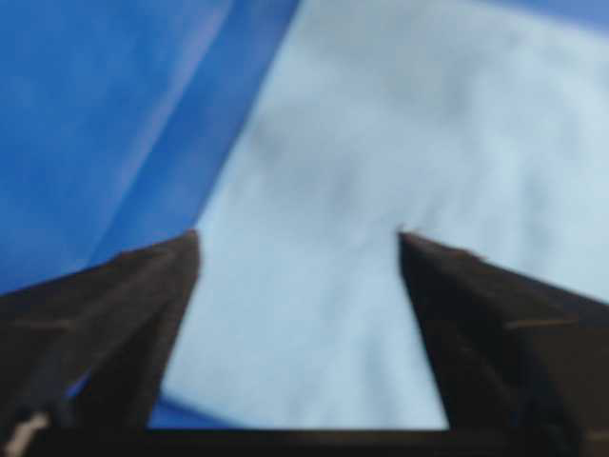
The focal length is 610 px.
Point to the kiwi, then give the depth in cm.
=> I don't see the kiwi anywhere in the frame.
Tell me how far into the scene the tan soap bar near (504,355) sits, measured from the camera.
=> This image doesn't seem to have a tan soap bar in it.
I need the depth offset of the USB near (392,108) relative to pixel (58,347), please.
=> This photo doesn't show any USB.
Locate the towel with one point.
=> (382,191)
